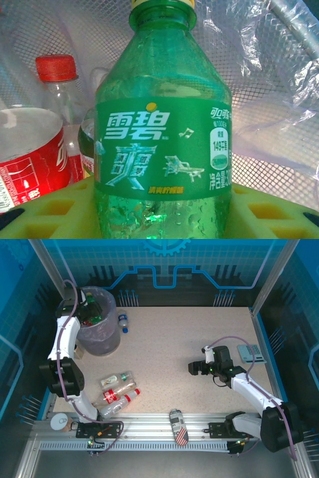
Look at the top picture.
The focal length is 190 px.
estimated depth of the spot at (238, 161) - 6.4 in
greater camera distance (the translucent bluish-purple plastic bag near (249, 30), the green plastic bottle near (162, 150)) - the translucent bluish-purple plastic bag
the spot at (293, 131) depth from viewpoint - 4.6 in
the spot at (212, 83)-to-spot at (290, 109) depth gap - 2.0 in
